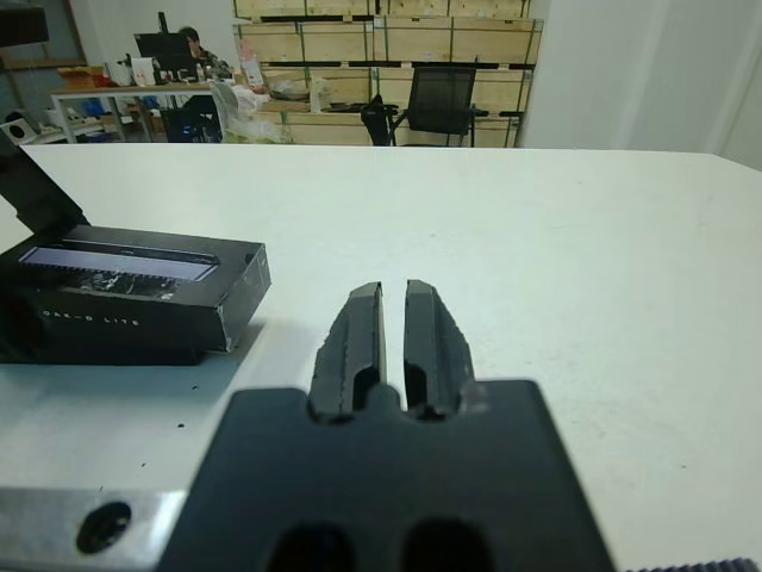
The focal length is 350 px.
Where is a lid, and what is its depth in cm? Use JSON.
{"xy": [43, 207], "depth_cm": 17.4}
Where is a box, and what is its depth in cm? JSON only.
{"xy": [93, 294], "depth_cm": 14.4}
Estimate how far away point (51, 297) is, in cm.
14.5
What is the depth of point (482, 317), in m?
0.206
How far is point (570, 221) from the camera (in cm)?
33.5
